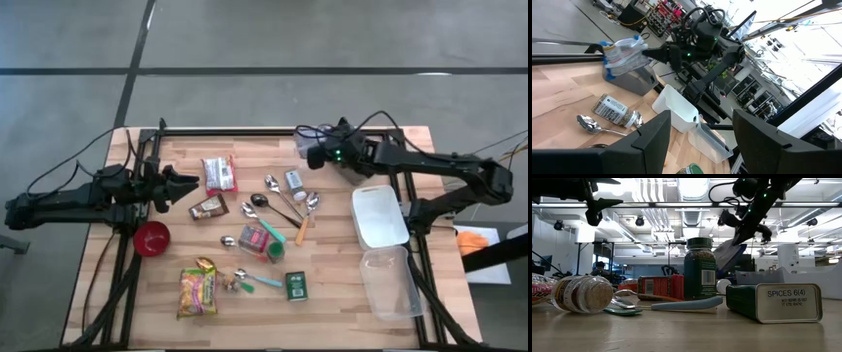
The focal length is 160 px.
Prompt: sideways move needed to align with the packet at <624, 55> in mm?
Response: left: 187

